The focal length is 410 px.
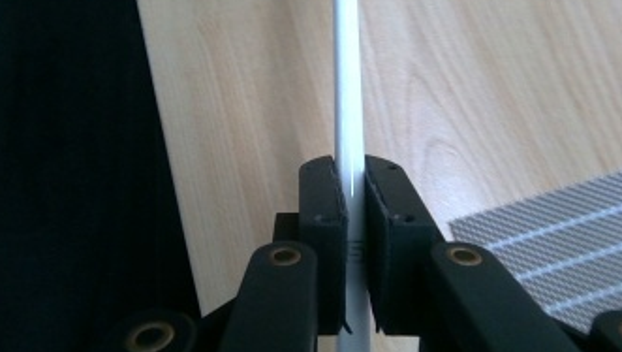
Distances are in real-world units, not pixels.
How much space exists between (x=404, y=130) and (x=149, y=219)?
109mm

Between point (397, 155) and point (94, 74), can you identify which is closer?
point (397, 155)

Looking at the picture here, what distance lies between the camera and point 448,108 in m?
0.157

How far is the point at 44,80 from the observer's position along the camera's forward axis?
176mm

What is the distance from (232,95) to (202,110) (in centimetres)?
1.3

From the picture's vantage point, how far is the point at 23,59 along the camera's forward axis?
0.576 feet

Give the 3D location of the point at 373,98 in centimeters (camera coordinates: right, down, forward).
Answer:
(2.4, -3.0, 15.8)

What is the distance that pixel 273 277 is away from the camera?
67 mm

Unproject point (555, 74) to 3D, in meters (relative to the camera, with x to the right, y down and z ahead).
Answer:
(0.096, -0.040, 0.158)

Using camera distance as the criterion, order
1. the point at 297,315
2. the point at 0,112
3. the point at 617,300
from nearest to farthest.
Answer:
the point at 297,315 → the point at 617,300 → the point at 0,112

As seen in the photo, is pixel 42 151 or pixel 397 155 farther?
pixel 42 151

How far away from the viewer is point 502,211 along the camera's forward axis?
0.487 ft

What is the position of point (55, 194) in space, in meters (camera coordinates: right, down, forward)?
(-0.108, 0.008, 0.173)

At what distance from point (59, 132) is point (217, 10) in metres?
0.087

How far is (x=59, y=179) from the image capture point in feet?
0.570

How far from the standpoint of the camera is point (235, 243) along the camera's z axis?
14.9 centimetres

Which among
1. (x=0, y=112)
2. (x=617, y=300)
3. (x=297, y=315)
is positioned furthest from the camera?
(x=0, y=112)

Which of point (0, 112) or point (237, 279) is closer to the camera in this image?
point (237, 279)

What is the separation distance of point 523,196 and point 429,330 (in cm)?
9.5

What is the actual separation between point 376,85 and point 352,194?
0.075 metres

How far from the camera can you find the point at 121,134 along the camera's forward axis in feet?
0.575

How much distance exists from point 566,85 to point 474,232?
0.227 feet

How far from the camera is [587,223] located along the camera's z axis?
0.147m
